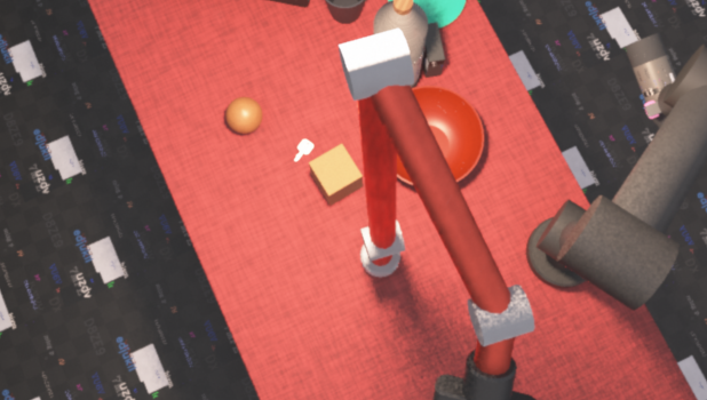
[request] Tell me how far it is between point <2, 240> and point <348, 170>.
A: 1.3 m B: 0.8 m
[reply] A
[request] Tell me how far it is between the box at <335, 174> and point <538, 79>.
A: 1.2 m B: 2.5 m C: 0.5 m
[reply] A
[request] Tell me how far it is between point <351, 204> and point <518, 296>.
A: 1.1 m B: 0.6 m
[reply] B
